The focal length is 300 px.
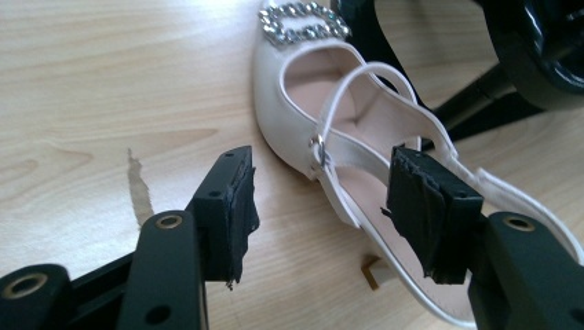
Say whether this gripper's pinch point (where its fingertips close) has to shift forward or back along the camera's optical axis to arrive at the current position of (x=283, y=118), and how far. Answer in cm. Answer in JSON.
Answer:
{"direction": "forward", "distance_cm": 6.0}

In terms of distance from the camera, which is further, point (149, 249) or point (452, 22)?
point (452, 22)

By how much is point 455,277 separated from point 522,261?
0.024 m

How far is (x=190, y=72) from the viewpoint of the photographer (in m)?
0.204

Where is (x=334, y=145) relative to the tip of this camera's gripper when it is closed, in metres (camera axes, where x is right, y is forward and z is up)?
(0.011, 0.035, 0.012)

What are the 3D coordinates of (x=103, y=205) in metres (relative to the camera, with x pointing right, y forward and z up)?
(-0.100, 0.159, -0.022)

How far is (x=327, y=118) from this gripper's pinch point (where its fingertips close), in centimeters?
4.0

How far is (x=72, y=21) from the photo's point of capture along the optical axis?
193 millimetres

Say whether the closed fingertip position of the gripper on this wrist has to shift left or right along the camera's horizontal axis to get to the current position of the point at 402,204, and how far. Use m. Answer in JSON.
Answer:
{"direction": "right", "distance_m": 0.026}

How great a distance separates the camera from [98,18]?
199mm

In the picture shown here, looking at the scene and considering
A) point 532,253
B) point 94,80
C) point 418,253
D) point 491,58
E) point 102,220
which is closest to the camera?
point 532,253

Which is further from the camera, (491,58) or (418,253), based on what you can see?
(491,58)

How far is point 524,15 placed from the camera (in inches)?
5.27

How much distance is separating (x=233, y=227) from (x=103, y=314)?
33 mm

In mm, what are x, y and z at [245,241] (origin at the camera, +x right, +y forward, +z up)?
(-15, 94, -24)

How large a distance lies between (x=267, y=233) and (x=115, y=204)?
0.280ft

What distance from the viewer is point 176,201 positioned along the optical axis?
17.0 centimetres

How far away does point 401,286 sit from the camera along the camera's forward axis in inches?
7.50

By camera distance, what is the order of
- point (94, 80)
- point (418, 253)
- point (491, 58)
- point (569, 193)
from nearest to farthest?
point (418, 253), point (94, 80), point (569, 193), point (491, 58)

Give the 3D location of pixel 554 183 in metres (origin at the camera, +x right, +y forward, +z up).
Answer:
(0.240, 0.271, -0.017)

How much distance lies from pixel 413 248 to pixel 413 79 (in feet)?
0.714

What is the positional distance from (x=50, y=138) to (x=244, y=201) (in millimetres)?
140

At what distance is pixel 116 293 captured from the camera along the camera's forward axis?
6.4 centimetres

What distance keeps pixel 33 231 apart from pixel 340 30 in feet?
0.681

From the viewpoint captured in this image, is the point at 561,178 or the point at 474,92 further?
the point at 561,178

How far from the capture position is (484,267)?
69 millimetres

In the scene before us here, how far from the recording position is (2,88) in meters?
0.165
